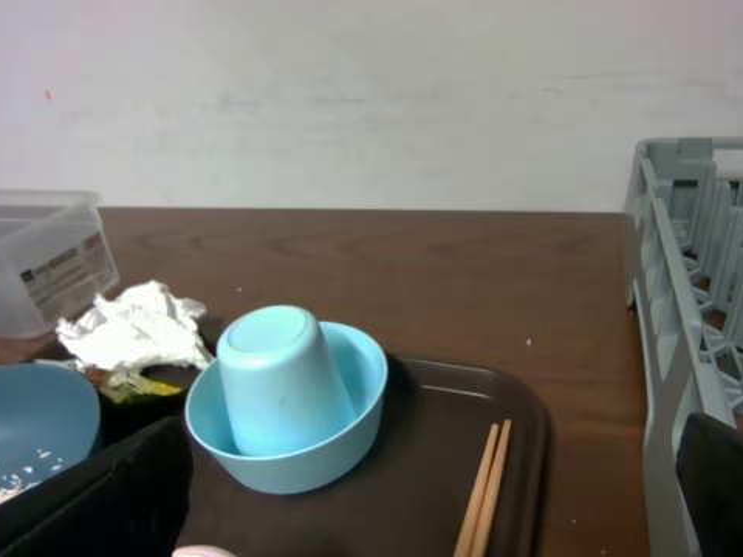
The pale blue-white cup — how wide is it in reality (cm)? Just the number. 6.0
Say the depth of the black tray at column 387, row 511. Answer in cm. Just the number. 27.4
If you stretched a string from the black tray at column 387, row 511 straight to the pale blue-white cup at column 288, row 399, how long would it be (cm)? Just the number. 8.2
